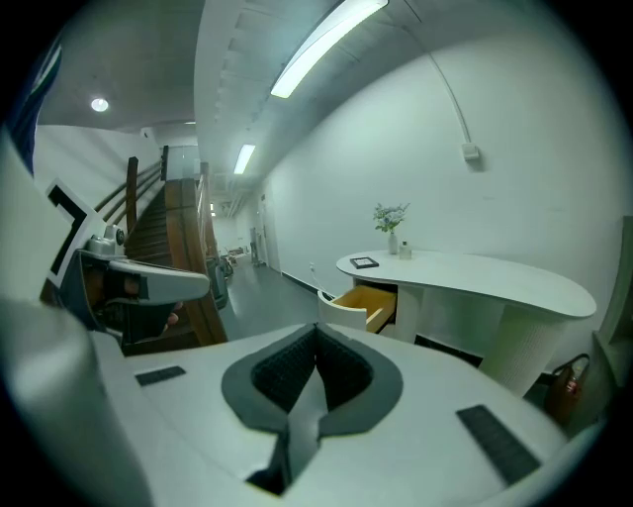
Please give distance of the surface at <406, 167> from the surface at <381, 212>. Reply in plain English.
It's about 1.4 feet.
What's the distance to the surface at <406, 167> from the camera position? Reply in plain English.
2.9 feet, roughly.
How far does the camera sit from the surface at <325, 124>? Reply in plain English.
That's 4.5 feet.
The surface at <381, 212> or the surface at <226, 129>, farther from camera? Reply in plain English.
The more distant is the surface at <226, 129>.
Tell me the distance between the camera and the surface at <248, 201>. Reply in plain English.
About 13.9 feet.
